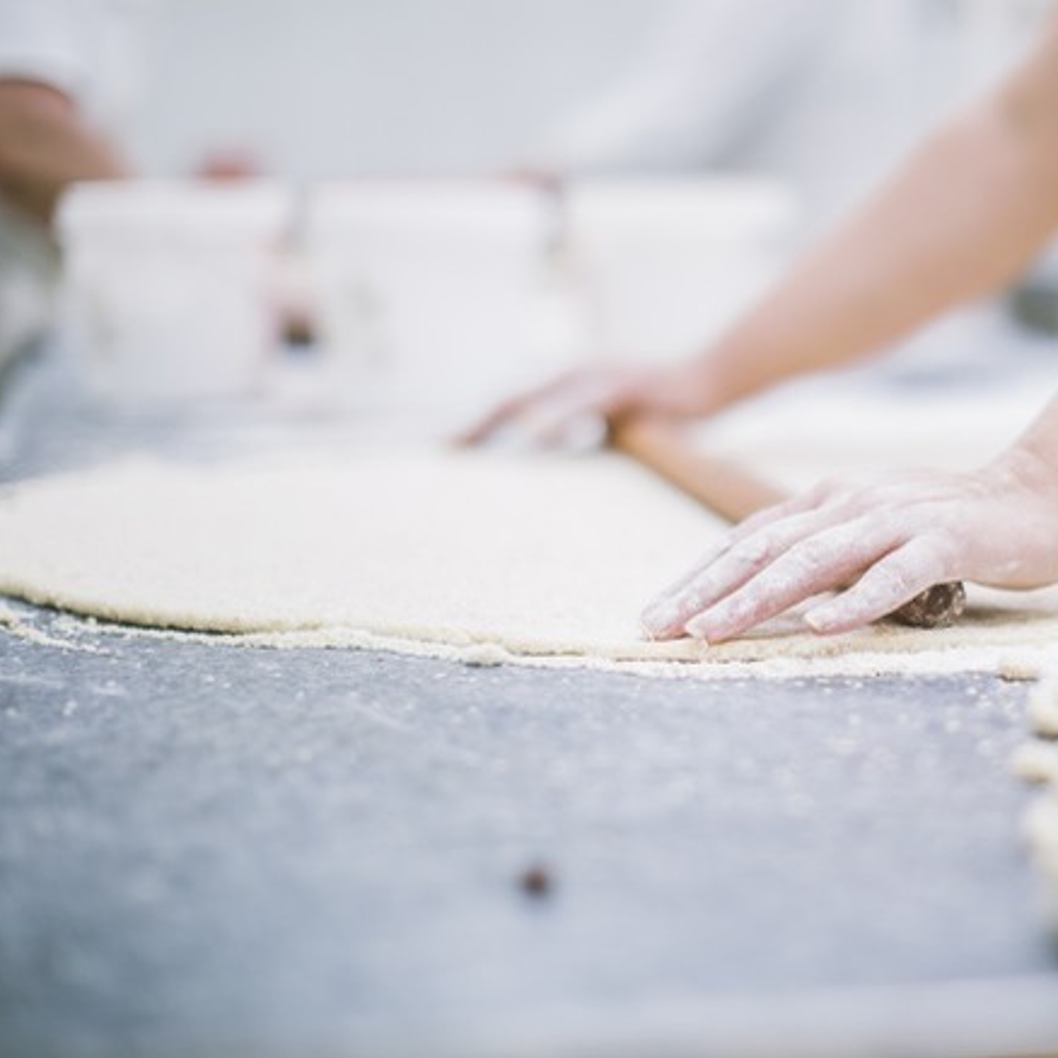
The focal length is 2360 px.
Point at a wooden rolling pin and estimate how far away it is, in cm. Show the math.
Position in the image: (747, 501)
Edges: (614, 423), (957, 617)
Apparent size = sqrt((957 - 614)^2 + (617 - 423)^2) = 394 px
Physical size: about 18.1 cm
Distance from the camera = focal length * physical size / apparent size = 2360 * 18.1 / 394 = 108.4 cm
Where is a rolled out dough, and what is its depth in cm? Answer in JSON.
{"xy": [641, 535], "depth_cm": 103.4}
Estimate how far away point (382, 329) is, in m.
1.440
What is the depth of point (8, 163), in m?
1.466
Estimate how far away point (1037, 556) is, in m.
0.864
